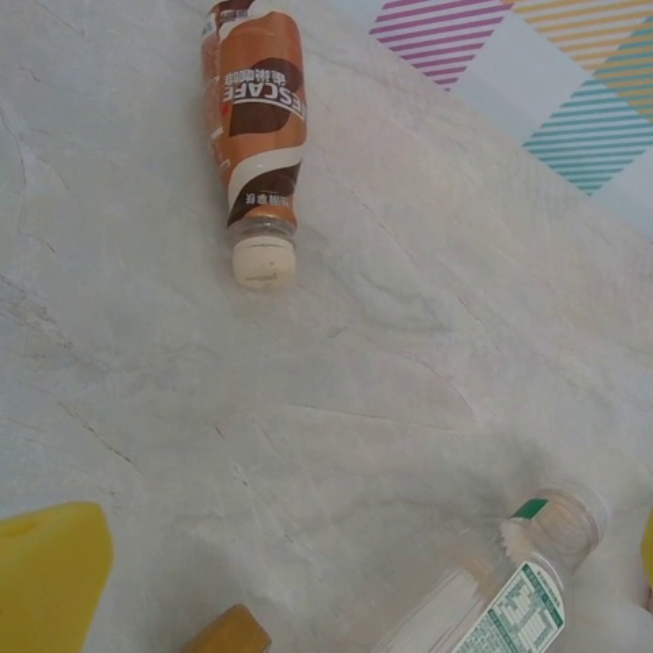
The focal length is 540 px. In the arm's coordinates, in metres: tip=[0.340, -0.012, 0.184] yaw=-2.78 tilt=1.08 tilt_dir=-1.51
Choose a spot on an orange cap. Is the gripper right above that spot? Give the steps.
Orange cap: at (222, 633)
Spot straight below the gripper: (178, 597)
Gap right in the picture ≈ 0.010 m
Gap up in the picture ≈ -0.013 m
Picture right, in the arm's axes = (cos(yaw), sin(yaw)) = (cos(-2.78), sin(-2.78)) = (-0.935, -0.354)
Picture up, in the arm's axes = (-sin(yaw), cos(yaw)) = (0.354, -0.935)
Move = gap right * picture right + gap up * picture up = 0.010 * (-0.935, -0.354) + (-0.013) * (0.354, -0.935) = (-0.014, 0.009) m
New position = tip + move = (0.340, -0.012) + (-0.014, 0.009) = (0.326, -0.003) m
Length of the move = sqrt((-0.014)^2 + 0.009^2) = 0.017 m
Lined up (within 0.02 m)? 0.017 < 0.02, so yes
